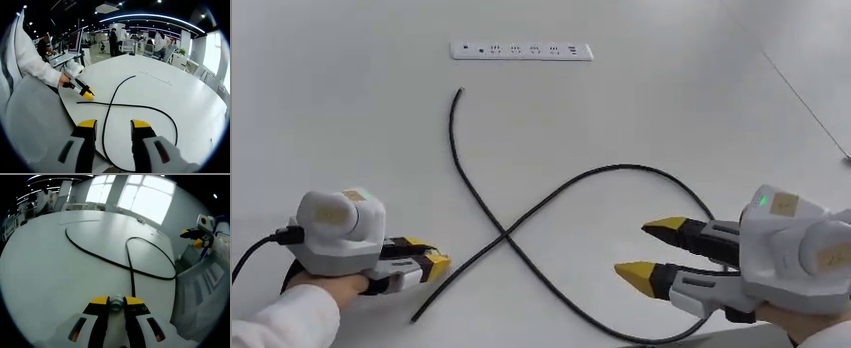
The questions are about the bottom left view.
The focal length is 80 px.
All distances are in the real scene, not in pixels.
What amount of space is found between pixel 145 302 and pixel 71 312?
5.47 inches

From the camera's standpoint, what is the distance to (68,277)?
125 millimetres

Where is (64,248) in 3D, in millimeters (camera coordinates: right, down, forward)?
(-147, -38, 179)

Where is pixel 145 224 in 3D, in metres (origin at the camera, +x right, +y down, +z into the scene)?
(0.682, -0.863, 1.502)

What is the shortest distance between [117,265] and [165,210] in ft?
7.993

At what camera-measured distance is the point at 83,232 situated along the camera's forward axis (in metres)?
0.281

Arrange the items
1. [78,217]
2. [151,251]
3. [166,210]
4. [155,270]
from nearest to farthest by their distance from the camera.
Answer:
[155,270], [151,251], [78,217], [166,210]

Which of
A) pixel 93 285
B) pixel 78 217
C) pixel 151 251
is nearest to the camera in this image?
pixel 93 285

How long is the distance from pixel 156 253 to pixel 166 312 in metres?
0.297

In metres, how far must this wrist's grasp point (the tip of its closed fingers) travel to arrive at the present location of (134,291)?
0.043

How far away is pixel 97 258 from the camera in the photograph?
191mm

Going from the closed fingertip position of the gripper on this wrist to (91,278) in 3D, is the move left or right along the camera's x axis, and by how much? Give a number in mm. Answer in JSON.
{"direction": "left", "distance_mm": 53}

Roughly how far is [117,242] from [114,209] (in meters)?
1.497

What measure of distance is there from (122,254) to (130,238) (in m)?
0.166

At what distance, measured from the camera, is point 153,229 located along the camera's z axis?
1.178 metres

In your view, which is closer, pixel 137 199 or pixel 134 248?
pixel 134 248

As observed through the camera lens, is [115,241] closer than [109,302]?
No

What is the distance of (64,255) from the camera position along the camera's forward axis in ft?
0.529

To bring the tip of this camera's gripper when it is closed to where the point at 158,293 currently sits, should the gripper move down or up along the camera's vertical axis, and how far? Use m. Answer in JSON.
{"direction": "down", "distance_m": 0.021}

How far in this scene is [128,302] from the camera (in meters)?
0.087

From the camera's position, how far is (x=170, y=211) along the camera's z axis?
4.535ft

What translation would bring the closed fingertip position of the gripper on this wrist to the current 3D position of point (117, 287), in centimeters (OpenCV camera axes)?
(0.0, -0.7, 2.9)

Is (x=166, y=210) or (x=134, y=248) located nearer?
(x=134, y=248)

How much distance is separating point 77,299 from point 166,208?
2.575 meters

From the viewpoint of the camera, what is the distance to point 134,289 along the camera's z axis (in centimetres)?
14.5

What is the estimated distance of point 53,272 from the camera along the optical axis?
0.117 metres

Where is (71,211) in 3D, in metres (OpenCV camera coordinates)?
(-0.529, -0.592, 0.636)
